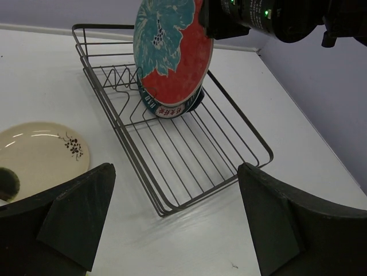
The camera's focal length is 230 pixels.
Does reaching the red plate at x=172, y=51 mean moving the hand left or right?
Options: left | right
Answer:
left
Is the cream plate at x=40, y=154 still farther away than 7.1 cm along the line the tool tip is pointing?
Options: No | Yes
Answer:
Yes
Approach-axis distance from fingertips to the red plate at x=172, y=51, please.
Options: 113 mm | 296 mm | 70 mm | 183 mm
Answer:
296 mm
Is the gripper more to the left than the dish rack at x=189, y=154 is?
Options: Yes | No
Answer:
Yes
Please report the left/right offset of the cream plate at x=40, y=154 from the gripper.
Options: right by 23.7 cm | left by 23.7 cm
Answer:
left by 23.7 cm
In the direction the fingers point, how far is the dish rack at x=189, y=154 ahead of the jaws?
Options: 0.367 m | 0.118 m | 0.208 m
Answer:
0.208 m
